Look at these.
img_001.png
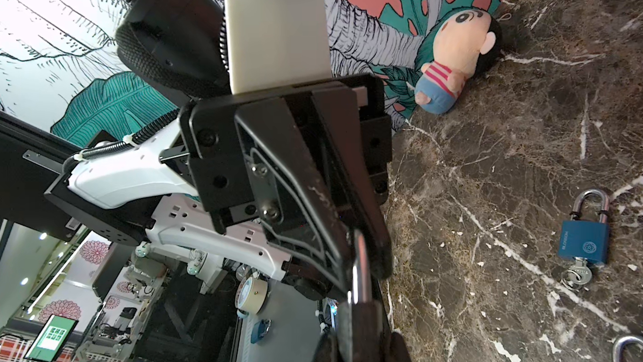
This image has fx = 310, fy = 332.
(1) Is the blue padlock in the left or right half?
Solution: right
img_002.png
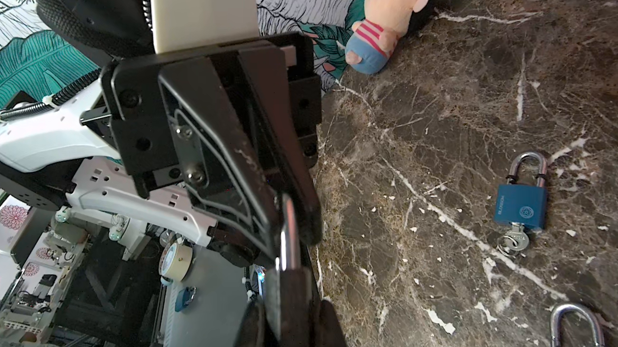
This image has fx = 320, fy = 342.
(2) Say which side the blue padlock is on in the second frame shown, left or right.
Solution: right
